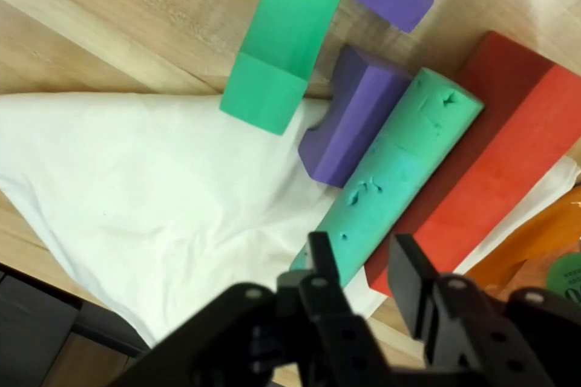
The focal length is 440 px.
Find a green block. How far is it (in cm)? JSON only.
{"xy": [272, 69], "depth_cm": 21.7}
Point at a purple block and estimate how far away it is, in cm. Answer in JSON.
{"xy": [369, 83], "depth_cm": 24.1}
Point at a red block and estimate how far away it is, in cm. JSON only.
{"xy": [544, 104], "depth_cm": 20.1}
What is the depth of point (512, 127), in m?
0.207
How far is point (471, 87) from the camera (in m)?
0.249
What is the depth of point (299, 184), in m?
0.329
